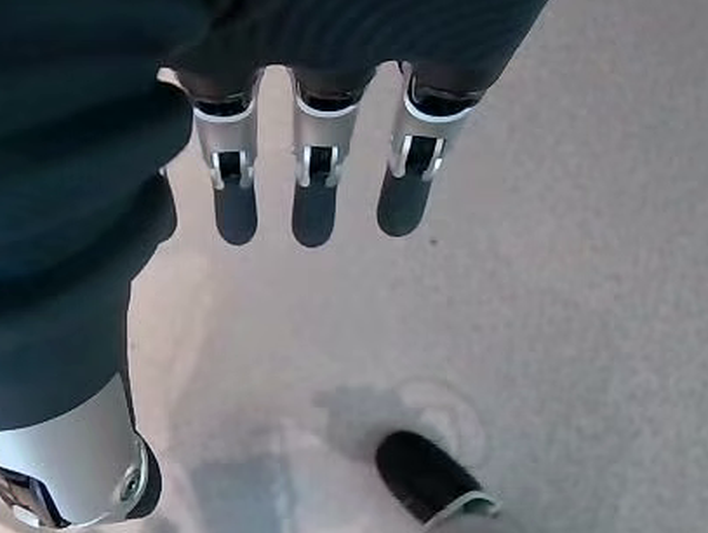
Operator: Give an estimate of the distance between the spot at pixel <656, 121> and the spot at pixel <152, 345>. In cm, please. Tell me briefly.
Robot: Between the spot at pixel <656, 121> and the spot at pixel <152, 345>, the distance is 61.2 centimetres.
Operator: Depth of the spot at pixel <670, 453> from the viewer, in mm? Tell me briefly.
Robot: The distance between the lens and the spot at pixel <670, 453> is 573 millimetres.
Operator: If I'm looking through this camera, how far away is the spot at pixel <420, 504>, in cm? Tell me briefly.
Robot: The spot at pixel <420, 504> is at a depth of 53.1 centimetres.
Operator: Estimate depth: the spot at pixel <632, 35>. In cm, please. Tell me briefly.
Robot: Along the camera's viewing axis, the spot at pixel <632, 35> is 72.2 centimetres out.
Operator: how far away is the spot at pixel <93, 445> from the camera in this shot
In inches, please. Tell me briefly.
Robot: Along the camera's viewing axis, the spot at pixel <93, 445> is 4.6 inches out.
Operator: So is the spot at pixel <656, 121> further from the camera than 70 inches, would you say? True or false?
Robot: false
